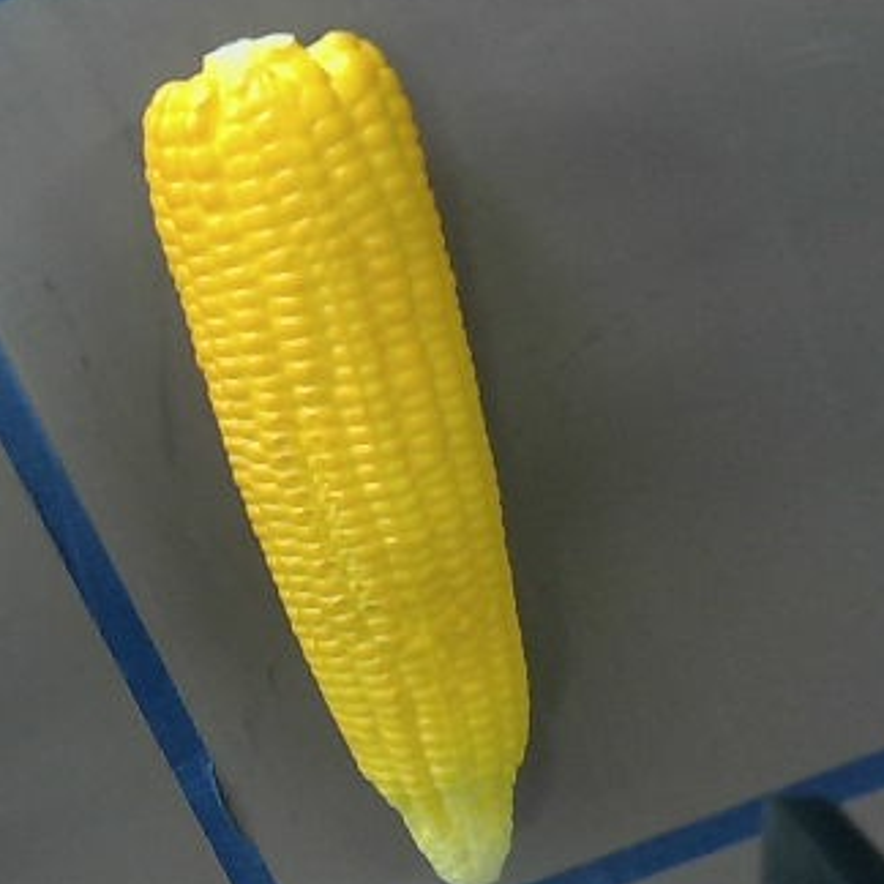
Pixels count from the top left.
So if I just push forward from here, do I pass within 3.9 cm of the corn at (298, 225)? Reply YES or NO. NO
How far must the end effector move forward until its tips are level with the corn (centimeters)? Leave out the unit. 6.6
